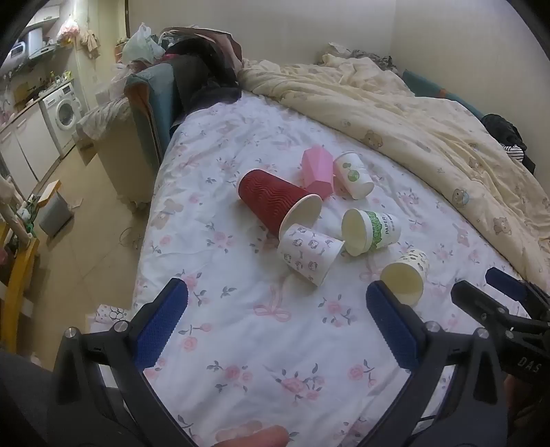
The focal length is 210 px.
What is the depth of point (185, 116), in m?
0.53
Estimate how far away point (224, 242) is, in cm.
31.1
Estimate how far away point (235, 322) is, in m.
0.23
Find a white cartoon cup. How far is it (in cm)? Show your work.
Position in the image: (306, 250)
Opposite edges: (282, 235), (331, 264)
Span in pixels = sqrt((331 - 282)^2 + (264 - 235)^2) = 57 px
Real span: about 7.1 cm
Depth = focal length * real span / span in pixels = 210 * 7.1 / 57 = 26.2 cm
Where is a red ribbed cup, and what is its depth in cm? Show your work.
Position in the image: (270, 196)
Opposite edges: (255, 213), (281, 178)
Span in pixels = sqrt((281 - 255)^2 + (213 - 178)^2) = 44 px
Real span: about 6.6 cm
Depth = focal length * real span / span in pixels = 210 * 6.6 / 44 = 31.5 cm
